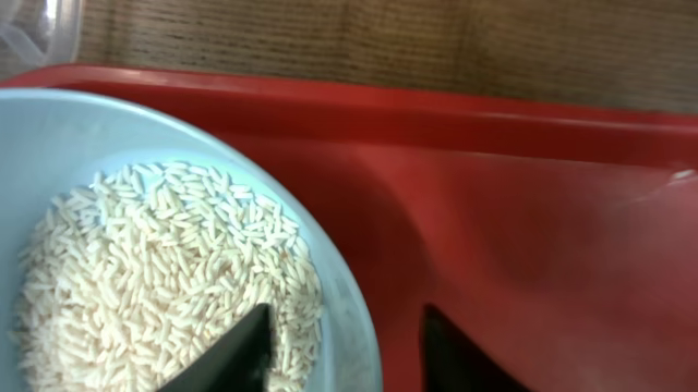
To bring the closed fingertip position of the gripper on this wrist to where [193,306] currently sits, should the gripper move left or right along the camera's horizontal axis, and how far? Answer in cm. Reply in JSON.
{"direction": "left", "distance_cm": 4.7}

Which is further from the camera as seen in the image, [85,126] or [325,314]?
[325,314]

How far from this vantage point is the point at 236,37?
4.16 inches

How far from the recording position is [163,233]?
0.347 ft

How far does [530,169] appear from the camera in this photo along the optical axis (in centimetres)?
11.4

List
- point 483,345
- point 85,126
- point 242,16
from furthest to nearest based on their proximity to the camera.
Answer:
point 483,345 > point 242,16 > point 85,126

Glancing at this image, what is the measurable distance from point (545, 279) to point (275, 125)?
10.4cm

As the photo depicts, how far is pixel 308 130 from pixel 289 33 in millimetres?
30

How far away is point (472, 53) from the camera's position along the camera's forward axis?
109mm

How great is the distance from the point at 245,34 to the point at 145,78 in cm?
3.2

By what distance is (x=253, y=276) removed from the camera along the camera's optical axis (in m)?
0.109

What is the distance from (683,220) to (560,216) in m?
0.044

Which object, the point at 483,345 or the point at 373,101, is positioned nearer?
the point at 373,101

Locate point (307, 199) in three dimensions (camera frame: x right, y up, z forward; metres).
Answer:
(-0.014, -0.001, 0.113)

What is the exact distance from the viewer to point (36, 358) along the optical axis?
4.15 inches

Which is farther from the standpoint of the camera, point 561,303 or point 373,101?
point 561,303

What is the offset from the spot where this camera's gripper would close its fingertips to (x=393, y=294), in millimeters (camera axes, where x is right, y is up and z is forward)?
(16, 1, 25)

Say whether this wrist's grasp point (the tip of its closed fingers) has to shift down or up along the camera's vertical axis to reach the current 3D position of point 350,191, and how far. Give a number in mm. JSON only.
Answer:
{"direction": "up", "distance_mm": 36}

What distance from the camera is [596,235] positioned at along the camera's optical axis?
0.120 meters

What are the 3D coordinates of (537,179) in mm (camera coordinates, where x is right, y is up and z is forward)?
(61, 6, 115)

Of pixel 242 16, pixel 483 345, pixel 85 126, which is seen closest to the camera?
pixel 85 126

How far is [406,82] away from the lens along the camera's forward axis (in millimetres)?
110

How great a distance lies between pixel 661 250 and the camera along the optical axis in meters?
0.122

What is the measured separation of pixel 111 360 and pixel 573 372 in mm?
158

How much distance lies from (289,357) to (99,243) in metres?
0.067

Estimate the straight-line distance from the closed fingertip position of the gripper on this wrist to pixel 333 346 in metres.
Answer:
0.017

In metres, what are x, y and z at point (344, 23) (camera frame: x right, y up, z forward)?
(-0.002, 0.053, 0.106)
